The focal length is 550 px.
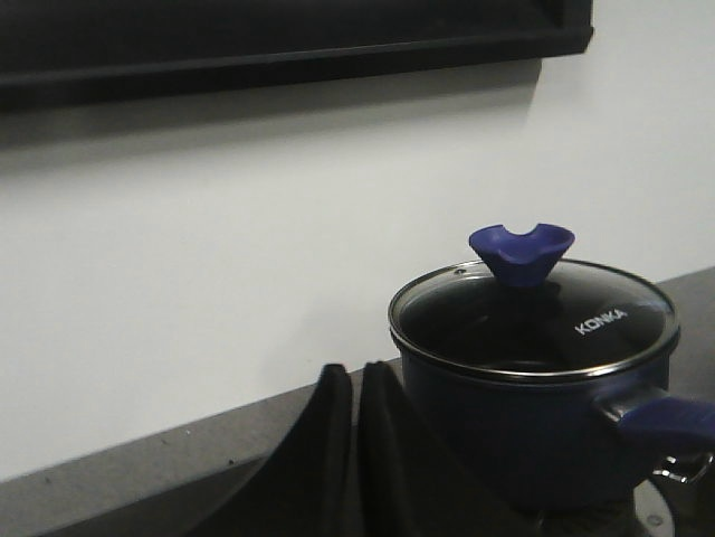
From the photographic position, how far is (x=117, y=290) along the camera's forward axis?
0.497 metres

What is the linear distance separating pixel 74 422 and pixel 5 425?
0.055 meters

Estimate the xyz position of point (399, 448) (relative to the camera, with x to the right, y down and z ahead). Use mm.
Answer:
(6, 29, 80)

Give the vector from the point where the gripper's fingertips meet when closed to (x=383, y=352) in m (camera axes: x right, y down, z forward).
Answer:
(0.028, 0.085, 0.492)

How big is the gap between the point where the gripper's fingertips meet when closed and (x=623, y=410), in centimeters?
20.0

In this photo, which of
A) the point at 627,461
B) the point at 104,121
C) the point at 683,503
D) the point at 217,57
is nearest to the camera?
the point at 627,461

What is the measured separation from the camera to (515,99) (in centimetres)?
59.2

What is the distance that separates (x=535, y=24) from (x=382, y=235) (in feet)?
0.812

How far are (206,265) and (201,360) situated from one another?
3.79 inches

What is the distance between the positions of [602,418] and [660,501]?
0.142m

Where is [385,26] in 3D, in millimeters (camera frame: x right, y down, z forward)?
(24, -188, 475)

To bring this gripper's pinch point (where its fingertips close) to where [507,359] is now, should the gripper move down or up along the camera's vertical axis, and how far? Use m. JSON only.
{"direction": "down", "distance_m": 0.025}

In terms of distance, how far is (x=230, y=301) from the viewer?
537 millimetres

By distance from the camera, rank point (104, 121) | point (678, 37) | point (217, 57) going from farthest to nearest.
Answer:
point (678, 37) → point (104, 121) → point (217, 57)

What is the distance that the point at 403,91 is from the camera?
1.803ft

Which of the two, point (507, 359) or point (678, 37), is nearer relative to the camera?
point (507, 359)

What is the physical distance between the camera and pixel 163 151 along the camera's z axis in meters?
0.485

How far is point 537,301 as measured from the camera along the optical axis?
32.9 centimetres

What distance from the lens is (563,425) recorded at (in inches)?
10.88

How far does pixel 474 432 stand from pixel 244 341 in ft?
1.015

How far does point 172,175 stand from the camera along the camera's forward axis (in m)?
0.492

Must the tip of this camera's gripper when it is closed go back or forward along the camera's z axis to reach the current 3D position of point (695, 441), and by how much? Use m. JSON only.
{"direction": "forward", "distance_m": 0.112}

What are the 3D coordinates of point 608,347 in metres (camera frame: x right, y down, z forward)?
(0.127, 0.051, 0.281)

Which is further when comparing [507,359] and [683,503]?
[683,503]

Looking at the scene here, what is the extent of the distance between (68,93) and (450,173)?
0.360 m

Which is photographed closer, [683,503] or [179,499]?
[683,503]

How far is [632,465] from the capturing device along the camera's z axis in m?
0.284
